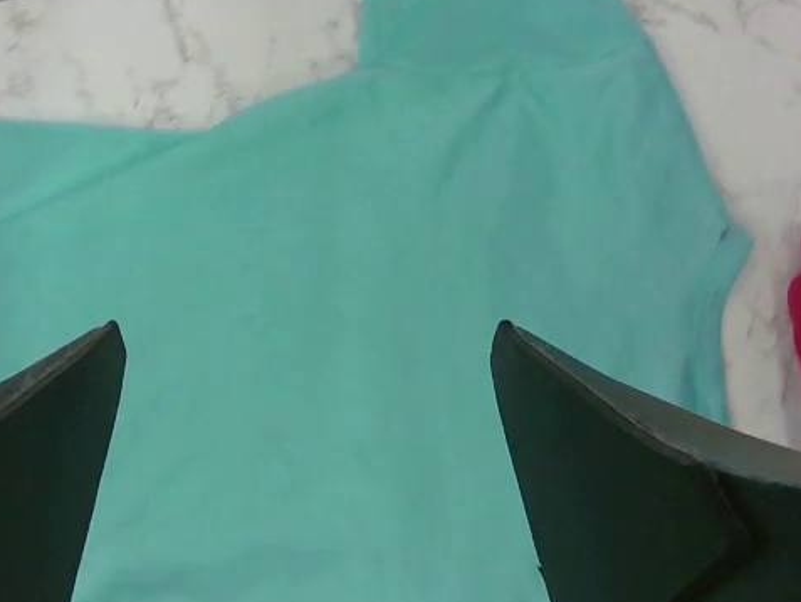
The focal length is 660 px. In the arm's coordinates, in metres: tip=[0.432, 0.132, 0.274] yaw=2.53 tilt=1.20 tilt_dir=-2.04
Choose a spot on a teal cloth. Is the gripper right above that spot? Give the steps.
Teal cloth: at (308, 266)
Going straight down, the gripper lands at: (465, 414)
Offset right in the picture ~ -0.095 m
Offset up in the picture ~ 0.098 m
Picture right, in the arm's axes = (cos(yaw), sin(yaw)) = (cos(2.53), sin(2.53)) = (-0.819, 0.574)
Picture up, in the arm's axes = (-sin(yaw), cos(yaw)) = (-0.574, -0.819)
Move = offset right * picture right + offset up * picture up = -0.095 * (-0.819, 0.574) + 0.098 * (-0.574, -0.819) = (0.022, -0.135) m
Target = tip + move = (0.432, 0.132) + (0.022, -0.135) = (0.454, -0.003) m
Length of the move = sqrt(0.022**2 + (-0.135)**2) = 0.137 m
Lined up (within 0.02 m)? 0.137 >= 0.02, so no
